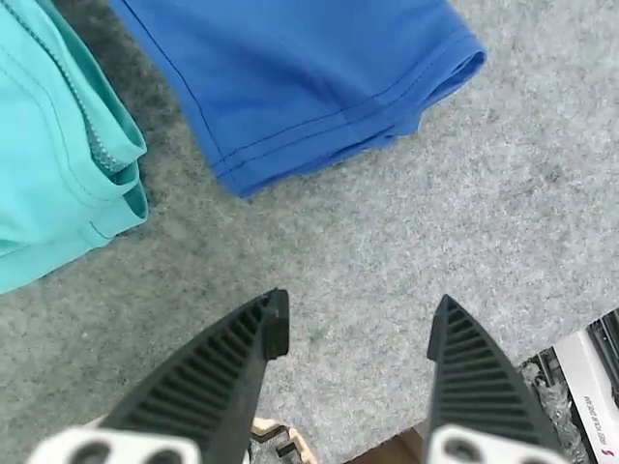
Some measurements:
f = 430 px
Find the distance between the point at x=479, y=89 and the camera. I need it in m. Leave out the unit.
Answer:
0.251
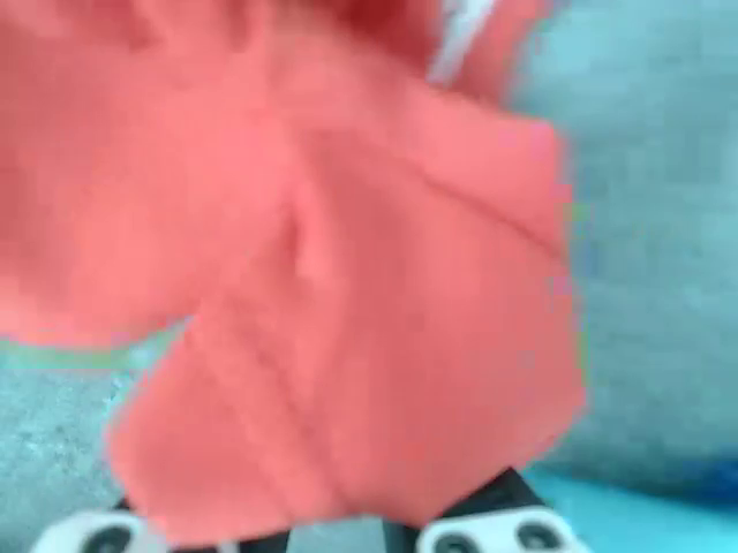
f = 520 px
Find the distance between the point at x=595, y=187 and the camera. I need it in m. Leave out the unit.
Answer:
0.171
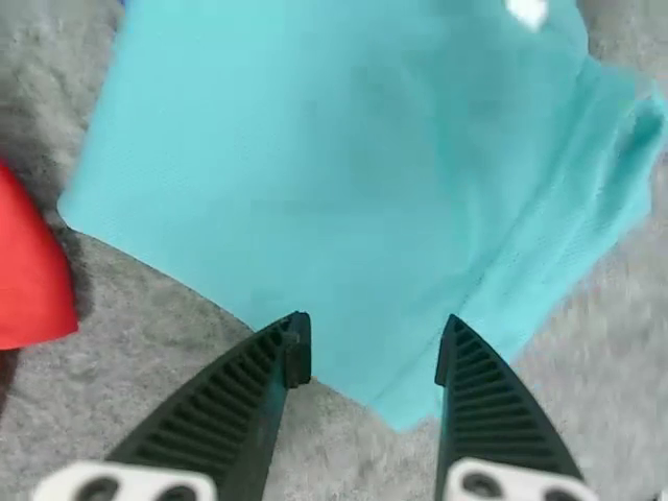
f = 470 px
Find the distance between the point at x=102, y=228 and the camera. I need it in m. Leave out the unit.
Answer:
0.171
